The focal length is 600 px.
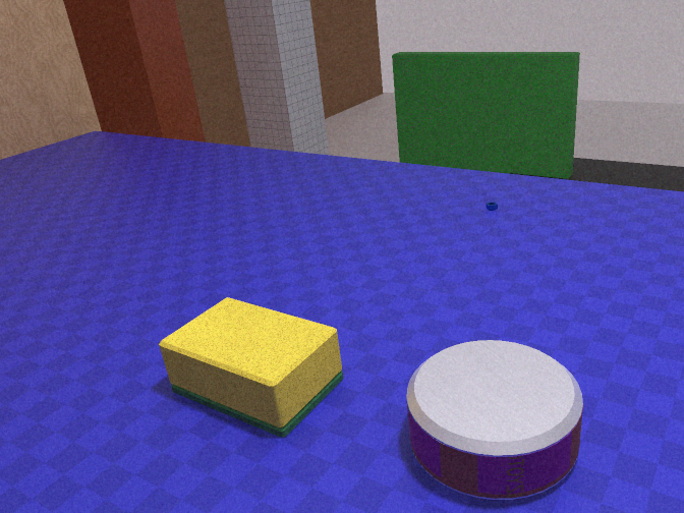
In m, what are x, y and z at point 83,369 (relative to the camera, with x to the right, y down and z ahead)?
(-0.170, 0.075, 0.410)

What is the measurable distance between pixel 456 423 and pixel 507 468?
0.03 meters

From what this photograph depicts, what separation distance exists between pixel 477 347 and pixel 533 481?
78 millimetres

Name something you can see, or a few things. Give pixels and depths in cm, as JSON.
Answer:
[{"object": "sponge", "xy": [253, 363], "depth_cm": 32.8}, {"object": "can", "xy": [495, 419], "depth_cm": 27.0}]

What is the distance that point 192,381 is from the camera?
1.164ft

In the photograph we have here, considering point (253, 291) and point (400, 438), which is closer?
point (400, 438)

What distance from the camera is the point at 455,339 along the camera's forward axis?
0.39m

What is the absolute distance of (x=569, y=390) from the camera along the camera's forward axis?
281 millimetres

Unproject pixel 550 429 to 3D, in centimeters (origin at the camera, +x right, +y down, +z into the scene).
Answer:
(9.2, 7.6, 26.1)

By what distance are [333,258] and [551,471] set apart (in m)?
0.29

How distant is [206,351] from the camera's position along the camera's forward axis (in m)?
0.34

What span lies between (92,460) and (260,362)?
0.339 ft

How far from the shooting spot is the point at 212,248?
1.850 feet

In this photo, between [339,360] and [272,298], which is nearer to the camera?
[339,360]

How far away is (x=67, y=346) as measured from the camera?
0.44 metres

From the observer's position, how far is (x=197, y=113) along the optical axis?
1.88 m

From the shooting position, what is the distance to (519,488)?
0.26 meters

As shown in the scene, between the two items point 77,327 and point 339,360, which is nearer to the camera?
point 339,360
